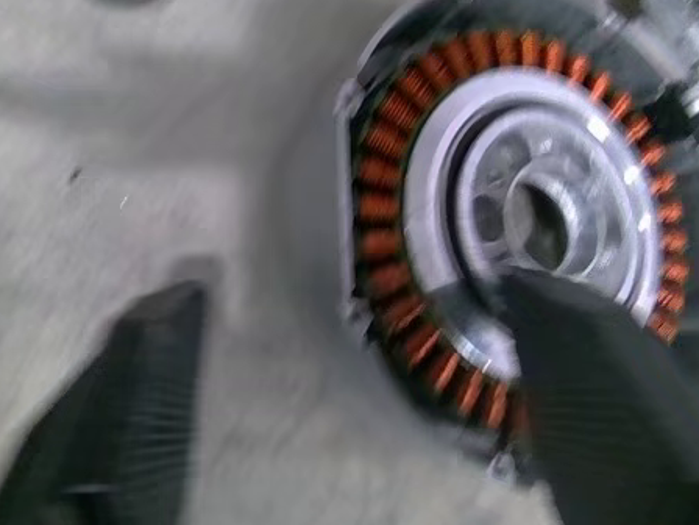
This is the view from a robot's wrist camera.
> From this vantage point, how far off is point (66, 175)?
It's 103 millimeters away.
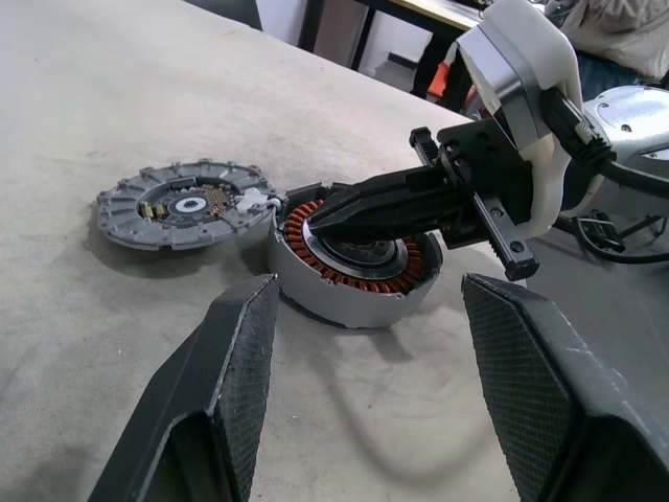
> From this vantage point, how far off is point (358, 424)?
It's 158 millimeters away.
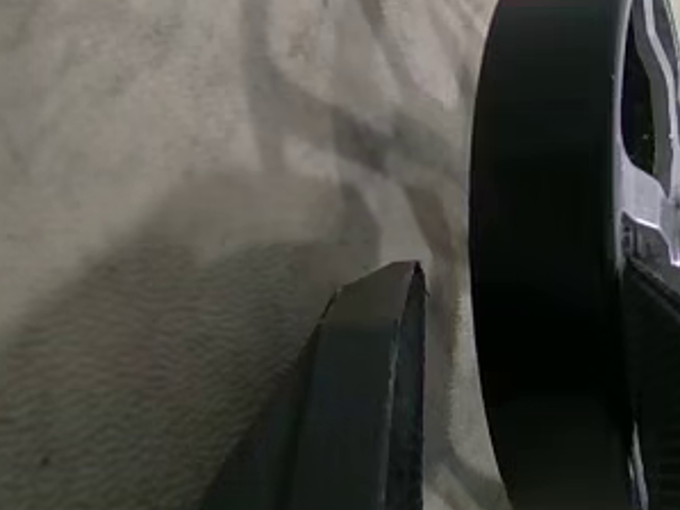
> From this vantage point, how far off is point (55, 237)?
It's 83 millimeters away.
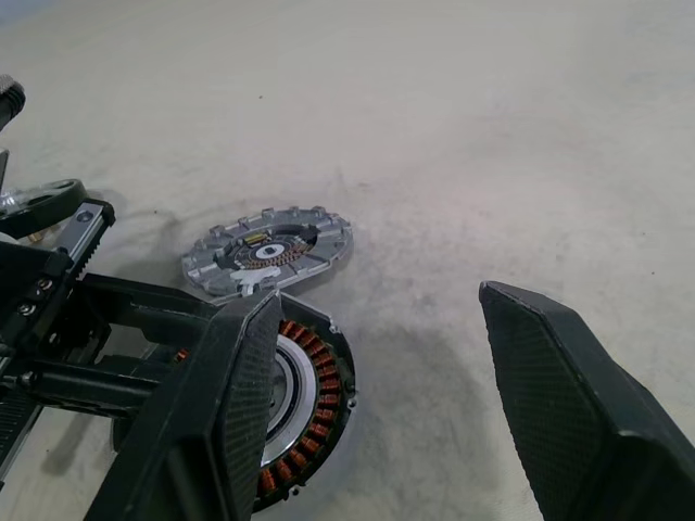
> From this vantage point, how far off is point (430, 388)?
It's 180 millimeters away.
